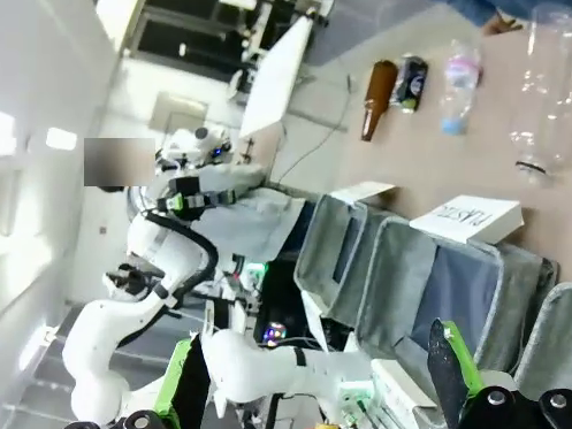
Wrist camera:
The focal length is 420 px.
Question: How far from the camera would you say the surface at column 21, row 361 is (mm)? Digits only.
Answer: 3562

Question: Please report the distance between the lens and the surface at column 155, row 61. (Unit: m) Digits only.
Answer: 5.301

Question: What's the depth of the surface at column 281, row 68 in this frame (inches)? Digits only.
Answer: 84.5

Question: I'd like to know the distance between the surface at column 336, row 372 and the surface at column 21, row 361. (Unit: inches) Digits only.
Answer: 159.4

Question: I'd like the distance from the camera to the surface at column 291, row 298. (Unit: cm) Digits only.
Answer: 220.0

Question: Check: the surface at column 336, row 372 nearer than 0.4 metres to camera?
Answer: no

